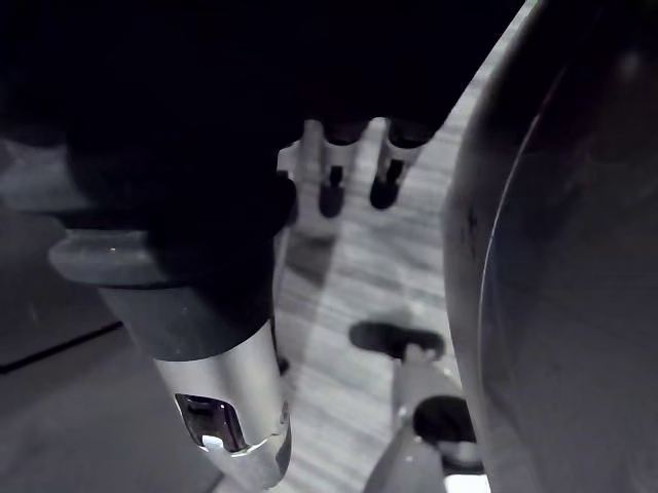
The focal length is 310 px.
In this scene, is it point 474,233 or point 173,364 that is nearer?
point 173,364

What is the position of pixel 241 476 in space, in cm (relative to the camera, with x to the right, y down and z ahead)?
(-2.0, 5.5, 7.7)

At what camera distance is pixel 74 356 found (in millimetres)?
187

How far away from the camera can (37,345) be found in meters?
0.165

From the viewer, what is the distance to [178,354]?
0.197ft

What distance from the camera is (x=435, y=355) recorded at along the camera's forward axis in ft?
1.902

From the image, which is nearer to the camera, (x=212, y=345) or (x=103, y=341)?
(x=212, y=345)

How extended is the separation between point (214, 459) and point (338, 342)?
591 mm

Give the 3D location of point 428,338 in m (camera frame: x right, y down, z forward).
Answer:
(0.202, 0.151, 0.578)

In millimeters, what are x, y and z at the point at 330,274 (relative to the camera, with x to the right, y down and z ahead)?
(20, 33, 622)

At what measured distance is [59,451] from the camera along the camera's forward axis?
0.197 meters

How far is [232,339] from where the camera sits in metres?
0.063

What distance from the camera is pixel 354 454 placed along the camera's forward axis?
70.2cm

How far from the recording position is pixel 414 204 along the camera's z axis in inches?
20.96

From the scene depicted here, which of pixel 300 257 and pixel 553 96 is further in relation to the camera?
pixel 300 257

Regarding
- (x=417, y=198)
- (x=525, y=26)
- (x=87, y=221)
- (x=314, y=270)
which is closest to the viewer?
(x=87, y=221)

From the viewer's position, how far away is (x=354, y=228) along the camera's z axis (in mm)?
582

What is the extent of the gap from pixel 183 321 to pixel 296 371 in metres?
0.698

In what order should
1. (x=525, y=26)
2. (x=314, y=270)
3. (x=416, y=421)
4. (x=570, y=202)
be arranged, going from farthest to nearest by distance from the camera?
(x=314, y=270) → (x=416, y=421) → (x=570, y=202) → (x=525, y=26)

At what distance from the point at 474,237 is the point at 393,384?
0.573 m

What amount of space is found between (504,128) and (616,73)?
1.31 inches

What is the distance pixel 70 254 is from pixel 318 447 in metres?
0.825

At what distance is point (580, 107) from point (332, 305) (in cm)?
55.9
